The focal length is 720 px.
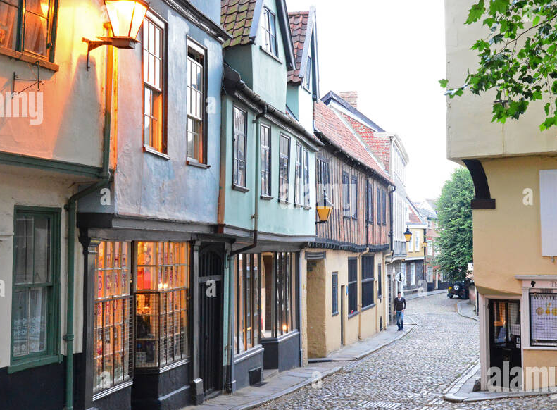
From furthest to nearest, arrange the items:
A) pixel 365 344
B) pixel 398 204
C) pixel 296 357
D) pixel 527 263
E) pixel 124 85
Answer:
1. pixel 398 204
2. pixel 365 344
3. pixel 296 357
4. pixel 527 263
5. pixel 124 85

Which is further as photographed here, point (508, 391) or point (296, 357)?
point (296, 357)

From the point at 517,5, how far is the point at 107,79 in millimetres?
5843

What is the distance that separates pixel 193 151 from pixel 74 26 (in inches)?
173

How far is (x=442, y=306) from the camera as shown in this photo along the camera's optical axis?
51.6 m

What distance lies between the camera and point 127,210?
34.4 feet

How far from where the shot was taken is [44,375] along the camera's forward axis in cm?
941

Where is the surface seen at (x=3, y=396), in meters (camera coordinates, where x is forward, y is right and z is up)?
(8.65, -3.25, -2.28)

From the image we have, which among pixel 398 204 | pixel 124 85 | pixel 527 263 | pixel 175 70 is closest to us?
pixel 124 85

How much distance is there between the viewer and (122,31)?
9.53 meters

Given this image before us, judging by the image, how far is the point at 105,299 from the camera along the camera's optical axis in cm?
1094

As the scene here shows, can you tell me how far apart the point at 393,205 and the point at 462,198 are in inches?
496

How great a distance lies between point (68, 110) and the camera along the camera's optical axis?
920 centimetres

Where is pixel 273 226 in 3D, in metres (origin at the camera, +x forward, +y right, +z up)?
(18.26, -0.12, -0.55)

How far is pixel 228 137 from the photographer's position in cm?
1484

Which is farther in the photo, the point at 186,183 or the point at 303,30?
the point at 303,30

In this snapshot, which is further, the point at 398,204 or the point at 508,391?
the point at 398,204

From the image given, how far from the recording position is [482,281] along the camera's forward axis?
1619 cm

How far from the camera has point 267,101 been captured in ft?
58.2

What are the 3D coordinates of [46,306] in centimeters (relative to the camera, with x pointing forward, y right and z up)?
(959, -305, -133)

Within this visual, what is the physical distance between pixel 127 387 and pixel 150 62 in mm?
5150

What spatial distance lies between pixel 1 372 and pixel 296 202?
1268 centimetres

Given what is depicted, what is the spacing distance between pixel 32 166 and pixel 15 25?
63.3 inches
